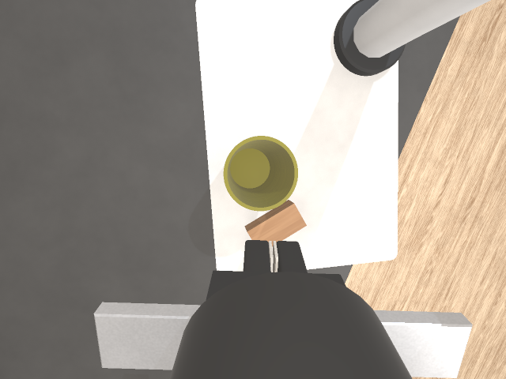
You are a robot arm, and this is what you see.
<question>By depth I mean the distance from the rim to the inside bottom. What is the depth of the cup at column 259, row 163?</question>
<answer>9.0 centimetres</answer>
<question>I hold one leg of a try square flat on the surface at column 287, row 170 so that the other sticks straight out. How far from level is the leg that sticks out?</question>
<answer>4 deg</answer>
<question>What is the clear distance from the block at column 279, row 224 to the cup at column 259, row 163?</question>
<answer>3.2 centimetres</answer>
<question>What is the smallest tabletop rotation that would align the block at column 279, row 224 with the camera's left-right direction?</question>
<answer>30 deg</answer>
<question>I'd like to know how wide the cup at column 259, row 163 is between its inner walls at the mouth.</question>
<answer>6.8 centimetres</answer>
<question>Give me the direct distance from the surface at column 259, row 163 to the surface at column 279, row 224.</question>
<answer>8.1 centimetres</answer>
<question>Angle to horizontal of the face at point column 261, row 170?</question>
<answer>0 deg</answer>
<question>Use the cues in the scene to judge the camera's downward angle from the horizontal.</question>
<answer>79 deg</answer>
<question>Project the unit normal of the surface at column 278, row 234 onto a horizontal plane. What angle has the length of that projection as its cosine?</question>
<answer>90 deg</answer>
